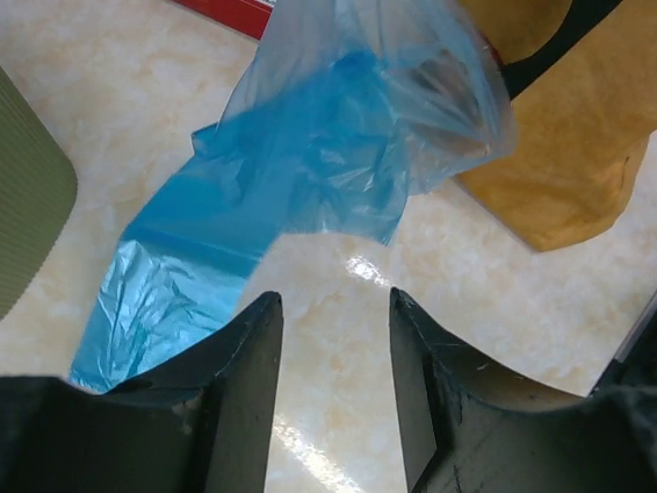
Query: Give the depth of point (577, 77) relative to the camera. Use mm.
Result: 322 millimetres
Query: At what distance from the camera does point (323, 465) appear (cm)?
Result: 39.6 centimetres
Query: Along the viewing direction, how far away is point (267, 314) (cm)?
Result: 11.9 centimetres
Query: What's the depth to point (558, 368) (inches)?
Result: 17.7 inches
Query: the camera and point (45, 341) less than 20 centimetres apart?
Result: No
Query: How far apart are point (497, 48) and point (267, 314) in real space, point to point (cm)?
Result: 28.5 centimetres
